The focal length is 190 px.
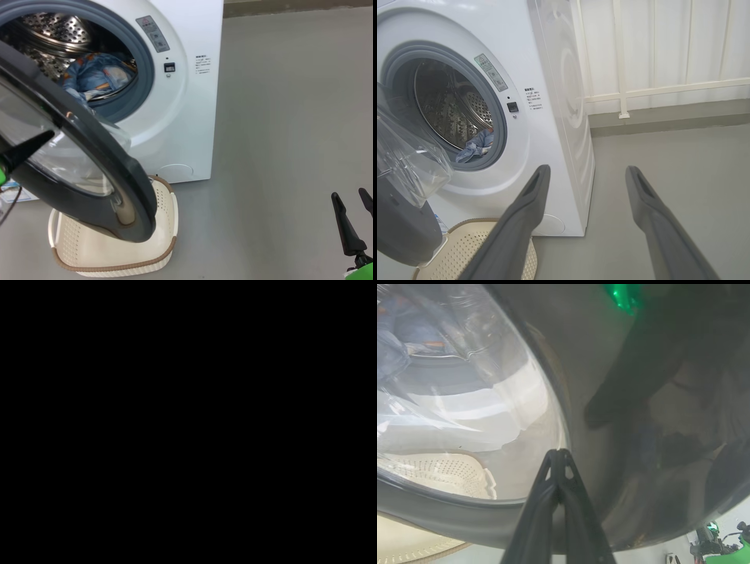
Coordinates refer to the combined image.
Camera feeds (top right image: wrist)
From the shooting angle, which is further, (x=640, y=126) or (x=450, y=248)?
(x=640, y=126)

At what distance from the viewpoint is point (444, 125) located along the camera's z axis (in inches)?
26.90

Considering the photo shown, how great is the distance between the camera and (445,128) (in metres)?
0.69

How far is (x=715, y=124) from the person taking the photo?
108.2cm

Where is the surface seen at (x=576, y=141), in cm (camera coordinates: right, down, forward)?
(4.0, 0.5, 60.9)

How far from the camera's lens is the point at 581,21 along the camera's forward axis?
1.21 metres

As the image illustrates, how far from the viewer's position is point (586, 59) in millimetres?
1304

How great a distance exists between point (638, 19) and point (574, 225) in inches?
47.63

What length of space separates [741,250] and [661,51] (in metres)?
1.14

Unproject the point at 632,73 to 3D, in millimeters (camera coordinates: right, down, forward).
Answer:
(462, -444, 1275)

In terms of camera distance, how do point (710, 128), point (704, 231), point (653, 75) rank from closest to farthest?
point (704, 231), point (710, 128), point (653, 75)

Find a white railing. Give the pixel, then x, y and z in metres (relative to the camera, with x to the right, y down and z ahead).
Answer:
[683,83], at (0.796, -0.376, 1.222)

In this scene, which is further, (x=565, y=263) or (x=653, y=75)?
(x=653, y=75)

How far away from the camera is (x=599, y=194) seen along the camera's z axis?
802 millimetres

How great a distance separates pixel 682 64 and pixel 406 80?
1375mm

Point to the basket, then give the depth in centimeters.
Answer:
[450,252], 59.2 centimeters

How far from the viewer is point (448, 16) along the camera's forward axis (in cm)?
38.6

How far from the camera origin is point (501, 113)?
18.90 inches

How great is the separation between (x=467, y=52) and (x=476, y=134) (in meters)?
0.34
